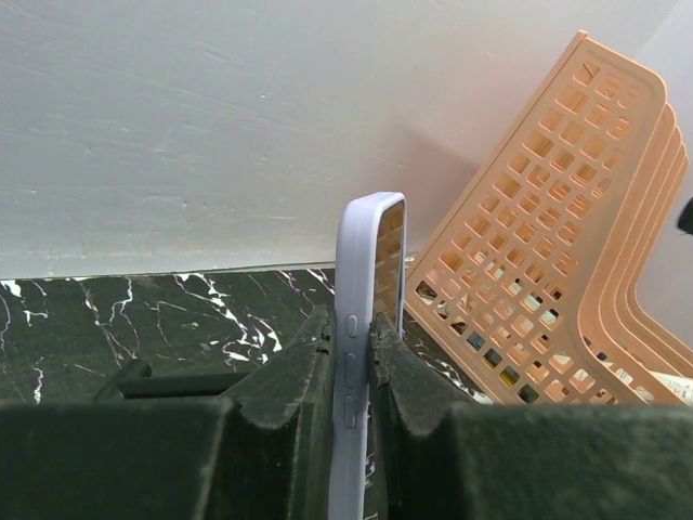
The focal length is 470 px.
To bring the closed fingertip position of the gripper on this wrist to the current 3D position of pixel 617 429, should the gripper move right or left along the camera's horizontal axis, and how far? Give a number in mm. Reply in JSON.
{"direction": "right", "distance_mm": 17}

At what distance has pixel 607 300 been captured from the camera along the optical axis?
18.98 inches

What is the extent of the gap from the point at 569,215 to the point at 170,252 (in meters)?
0.301

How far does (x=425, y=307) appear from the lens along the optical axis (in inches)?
17.60

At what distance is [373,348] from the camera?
120mm

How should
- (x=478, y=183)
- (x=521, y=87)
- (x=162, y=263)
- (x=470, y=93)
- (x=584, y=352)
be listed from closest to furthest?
(x=162, y=263), (x=584, y=352), (x=478, y=183), (x=470, y=93), (x=521, y=87)

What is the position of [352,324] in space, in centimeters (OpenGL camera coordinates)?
(0.2, -1.9, -13.6)

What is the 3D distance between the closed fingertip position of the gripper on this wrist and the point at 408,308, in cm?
31.1

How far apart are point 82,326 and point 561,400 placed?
0.342 m

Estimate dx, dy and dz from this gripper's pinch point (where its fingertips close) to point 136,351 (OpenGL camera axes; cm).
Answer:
(-11.4, -3.0, -10.4)

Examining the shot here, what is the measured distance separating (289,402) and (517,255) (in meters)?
0.361

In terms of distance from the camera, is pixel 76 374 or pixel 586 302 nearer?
pixel 76 374

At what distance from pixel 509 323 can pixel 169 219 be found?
28.3 cm

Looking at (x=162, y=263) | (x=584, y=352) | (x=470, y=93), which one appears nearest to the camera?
(x=162, y=263)

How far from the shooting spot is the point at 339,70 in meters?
0.335

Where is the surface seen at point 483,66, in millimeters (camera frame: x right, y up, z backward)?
(130, 183, -441)

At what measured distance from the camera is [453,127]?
1.562 ft

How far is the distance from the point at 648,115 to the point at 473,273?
0.597 feet

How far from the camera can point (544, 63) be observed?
0.505 meters

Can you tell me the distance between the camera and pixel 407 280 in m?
0.459

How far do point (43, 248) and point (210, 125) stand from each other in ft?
0.392

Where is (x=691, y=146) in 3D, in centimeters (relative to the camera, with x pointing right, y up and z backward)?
(44.6, 14.6, -58.7)

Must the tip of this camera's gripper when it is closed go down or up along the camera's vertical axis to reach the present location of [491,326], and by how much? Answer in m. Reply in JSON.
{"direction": "down", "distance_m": 0.040}

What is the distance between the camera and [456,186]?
565mm

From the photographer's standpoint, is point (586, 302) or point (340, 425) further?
point (586, 302)

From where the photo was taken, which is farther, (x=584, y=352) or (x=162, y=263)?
(x=584, y=352)

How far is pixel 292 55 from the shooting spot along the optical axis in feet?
0.992
